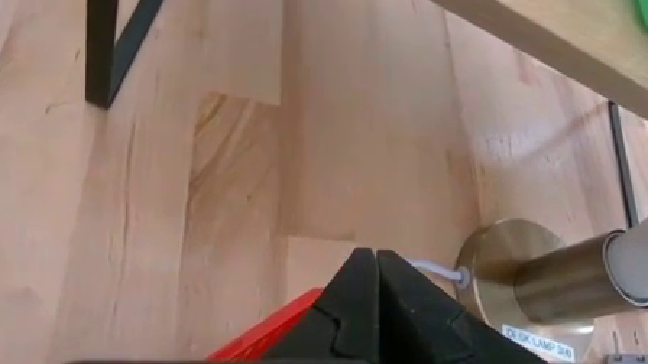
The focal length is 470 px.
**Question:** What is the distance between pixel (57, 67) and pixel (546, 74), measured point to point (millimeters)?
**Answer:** 378 mm

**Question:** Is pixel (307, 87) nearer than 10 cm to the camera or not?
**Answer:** no

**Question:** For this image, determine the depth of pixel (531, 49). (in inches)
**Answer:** 6.3 in

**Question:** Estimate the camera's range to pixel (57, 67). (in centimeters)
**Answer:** 23.6 cm

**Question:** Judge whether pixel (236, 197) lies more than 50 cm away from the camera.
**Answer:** no

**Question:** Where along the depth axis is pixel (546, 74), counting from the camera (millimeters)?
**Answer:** 414 mm

